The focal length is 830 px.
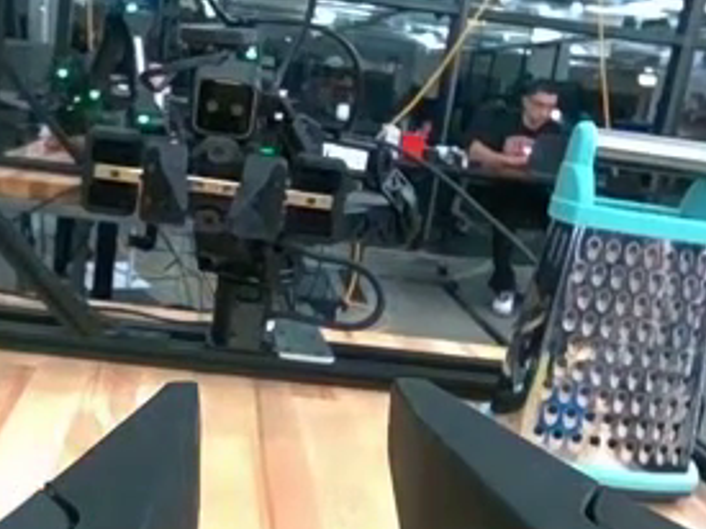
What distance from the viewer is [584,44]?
15.778ft

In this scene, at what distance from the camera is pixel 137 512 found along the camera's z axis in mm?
68

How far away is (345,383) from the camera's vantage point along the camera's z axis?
2.501 ft

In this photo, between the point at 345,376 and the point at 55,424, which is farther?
the point at 345,376

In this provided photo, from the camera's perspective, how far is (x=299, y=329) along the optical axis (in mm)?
814

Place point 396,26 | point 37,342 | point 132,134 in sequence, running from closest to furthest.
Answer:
point 132,134
point 37,342
point 396,26

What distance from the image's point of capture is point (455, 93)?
15.567ft

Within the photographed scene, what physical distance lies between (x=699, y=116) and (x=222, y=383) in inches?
192.35

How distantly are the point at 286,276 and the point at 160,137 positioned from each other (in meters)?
0.20

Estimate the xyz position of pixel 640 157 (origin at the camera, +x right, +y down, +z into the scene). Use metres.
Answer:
(0.199, -0.075, 0.624)

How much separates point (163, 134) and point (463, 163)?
4.19 metres

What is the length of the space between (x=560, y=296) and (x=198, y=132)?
28.1cm

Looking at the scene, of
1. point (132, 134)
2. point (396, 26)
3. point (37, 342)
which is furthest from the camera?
point (396, 26)

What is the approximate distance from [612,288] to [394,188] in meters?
0.34

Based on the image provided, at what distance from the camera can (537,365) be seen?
619 millimetres

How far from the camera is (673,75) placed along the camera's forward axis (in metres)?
4.93

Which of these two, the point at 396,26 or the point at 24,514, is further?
the point at 396,26

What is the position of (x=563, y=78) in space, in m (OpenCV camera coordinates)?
(1.135, -1.023, 4.834)

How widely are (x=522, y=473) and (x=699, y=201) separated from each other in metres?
0.59

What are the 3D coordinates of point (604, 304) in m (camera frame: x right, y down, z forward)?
(0.172, 0.028, 0.612)

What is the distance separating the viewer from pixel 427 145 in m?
4.67

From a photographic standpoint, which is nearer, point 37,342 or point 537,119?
point 37,342

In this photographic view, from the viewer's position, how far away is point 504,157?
477.2 centimetres
